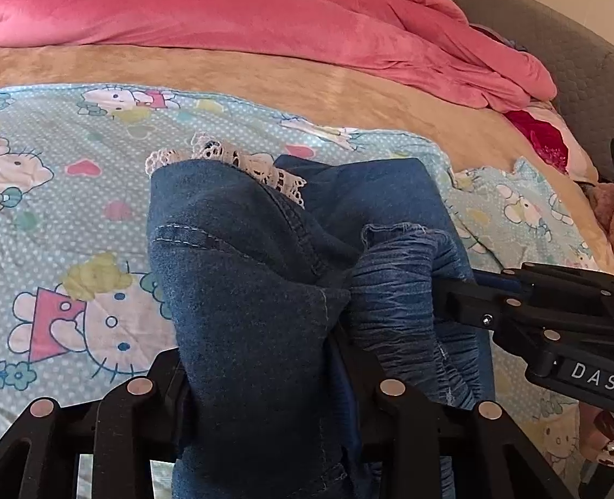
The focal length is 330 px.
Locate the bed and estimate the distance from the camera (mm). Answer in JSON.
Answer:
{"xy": [211, 65], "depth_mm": 438}

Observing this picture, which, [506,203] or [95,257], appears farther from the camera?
[506,203]

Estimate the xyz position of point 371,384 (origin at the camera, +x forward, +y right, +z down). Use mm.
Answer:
(82, 18, 35)

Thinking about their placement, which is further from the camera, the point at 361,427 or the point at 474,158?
the point at 474,158

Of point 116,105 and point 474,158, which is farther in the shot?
point 474,158

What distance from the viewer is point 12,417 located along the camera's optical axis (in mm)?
107

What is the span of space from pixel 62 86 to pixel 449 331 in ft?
1.470

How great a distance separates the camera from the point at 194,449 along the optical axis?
0.076 m

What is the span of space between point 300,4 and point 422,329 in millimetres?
674

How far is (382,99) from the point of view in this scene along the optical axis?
55.7cm

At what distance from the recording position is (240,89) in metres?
0.400

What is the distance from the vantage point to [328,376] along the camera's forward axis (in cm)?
9.6

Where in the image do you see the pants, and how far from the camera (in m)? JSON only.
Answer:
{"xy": [266, 309], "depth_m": 0.096}

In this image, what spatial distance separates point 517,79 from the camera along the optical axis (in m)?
0.858

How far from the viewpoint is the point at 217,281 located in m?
0.093

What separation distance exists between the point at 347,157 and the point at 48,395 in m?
0.336

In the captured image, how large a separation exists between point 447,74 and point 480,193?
595 millimetres

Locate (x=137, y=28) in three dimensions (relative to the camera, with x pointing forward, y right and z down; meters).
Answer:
(0.419, -0.274, -0.376)

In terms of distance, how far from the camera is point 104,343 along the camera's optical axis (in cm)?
15.9
